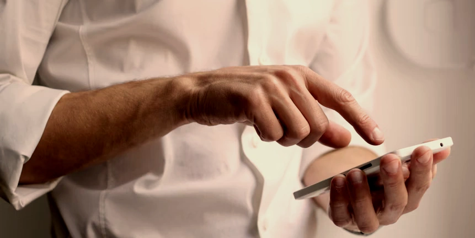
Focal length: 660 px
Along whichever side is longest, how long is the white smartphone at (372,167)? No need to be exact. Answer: 13 cm
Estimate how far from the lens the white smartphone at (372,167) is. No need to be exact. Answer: 50 cm
